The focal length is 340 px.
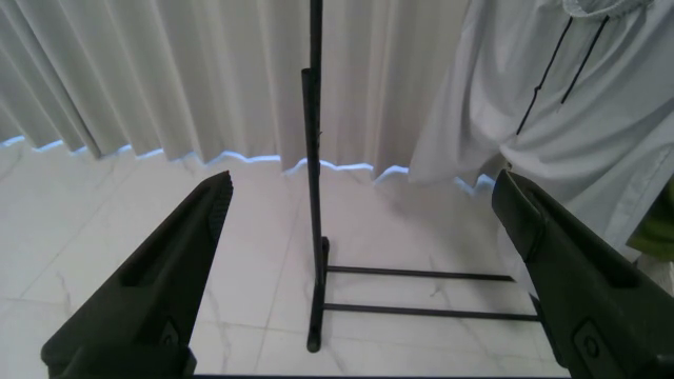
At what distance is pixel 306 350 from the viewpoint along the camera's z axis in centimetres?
99.8

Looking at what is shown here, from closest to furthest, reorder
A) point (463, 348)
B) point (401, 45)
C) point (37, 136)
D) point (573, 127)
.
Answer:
point (573, 127) → point (463, 348) → point (401, 45) → point (37, 136)

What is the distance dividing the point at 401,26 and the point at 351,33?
176mm

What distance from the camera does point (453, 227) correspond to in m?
1.362

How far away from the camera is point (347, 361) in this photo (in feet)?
3.211

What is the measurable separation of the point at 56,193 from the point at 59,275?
18.89 inches

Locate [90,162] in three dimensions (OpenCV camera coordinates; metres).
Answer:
(-1.168, -0.139, 1.614)

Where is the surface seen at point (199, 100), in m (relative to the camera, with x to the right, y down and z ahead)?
(-0.573, -0.386, 1.441)

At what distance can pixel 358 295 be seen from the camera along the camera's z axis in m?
1.137

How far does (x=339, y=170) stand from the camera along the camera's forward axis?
63.85 inches

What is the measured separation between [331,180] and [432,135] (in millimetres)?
745

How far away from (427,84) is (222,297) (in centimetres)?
106.2

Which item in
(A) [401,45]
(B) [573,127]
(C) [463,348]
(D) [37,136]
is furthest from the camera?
(D) [37,136]

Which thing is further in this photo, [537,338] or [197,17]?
[197,17]

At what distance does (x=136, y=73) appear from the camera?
4.355ft

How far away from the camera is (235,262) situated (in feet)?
3.985

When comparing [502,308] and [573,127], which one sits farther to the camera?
[502,308]

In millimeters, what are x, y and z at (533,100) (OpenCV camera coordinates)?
(357, -165, 615)

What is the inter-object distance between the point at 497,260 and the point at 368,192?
1.890 feet

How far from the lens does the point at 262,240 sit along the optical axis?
1.298 metres

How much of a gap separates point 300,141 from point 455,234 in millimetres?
765

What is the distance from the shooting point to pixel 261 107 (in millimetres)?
1464
